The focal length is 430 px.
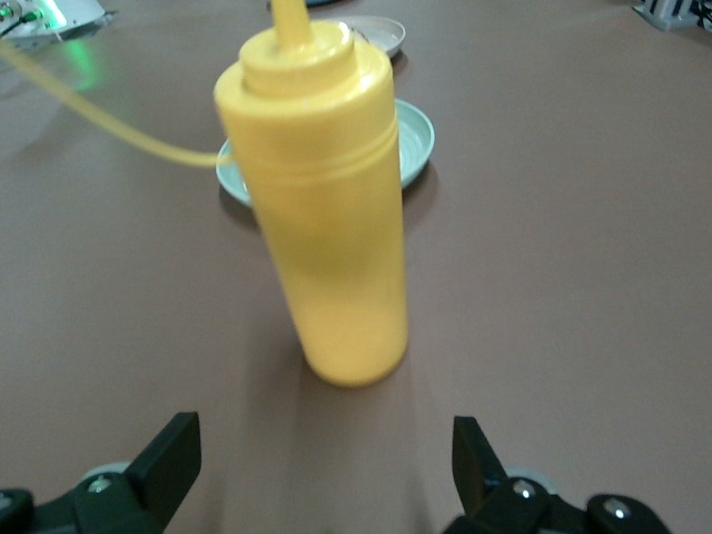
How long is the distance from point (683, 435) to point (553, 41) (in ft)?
1.754

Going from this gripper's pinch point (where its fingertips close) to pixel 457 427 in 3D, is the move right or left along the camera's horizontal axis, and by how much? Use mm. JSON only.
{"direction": "right", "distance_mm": 43}

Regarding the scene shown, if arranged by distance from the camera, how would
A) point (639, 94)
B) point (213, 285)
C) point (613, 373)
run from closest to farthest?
point (613, 373)
point (213, 285)
point (639, 94)

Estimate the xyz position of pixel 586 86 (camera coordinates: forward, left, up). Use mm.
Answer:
(465, -249, 199)

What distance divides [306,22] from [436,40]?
1.849 feet

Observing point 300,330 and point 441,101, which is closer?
point 300,330

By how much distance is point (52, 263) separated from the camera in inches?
14.08

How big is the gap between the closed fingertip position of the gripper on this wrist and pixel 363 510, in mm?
64

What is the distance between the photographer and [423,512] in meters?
0.194

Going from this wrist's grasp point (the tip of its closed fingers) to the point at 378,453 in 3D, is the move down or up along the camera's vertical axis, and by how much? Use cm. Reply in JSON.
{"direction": "down", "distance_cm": 3.3}

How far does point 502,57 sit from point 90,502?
1.996ft

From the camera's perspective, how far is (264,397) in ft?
0.806

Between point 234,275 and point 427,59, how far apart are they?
42.3 cm

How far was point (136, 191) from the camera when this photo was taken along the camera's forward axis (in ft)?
1.385

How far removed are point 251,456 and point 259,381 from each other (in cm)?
4.5

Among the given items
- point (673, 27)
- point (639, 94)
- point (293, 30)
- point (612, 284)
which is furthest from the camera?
point (673, 27)

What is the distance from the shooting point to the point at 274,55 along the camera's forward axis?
13.3cm

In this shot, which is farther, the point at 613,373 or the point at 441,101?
the point at 441,101

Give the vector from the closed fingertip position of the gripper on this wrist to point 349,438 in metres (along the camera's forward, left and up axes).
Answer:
(0.059, -0.006, -0.028)

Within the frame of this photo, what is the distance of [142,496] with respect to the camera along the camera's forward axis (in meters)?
0.112

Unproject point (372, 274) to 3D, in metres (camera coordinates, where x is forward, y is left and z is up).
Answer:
(0.186, -0.006, -0.002)

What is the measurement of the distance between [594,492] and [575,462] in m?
0.014

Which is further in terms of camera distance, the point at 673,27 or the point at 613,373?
the point at 673,27

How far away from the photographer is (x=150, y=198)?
1.341 feet

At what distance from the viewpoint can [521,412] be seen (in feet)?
0.725

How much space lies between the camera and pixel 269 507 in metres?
0.203

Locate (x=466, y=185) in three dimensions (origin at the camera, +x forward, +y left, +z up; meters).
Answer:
(0.364, -0.091, 0.071)
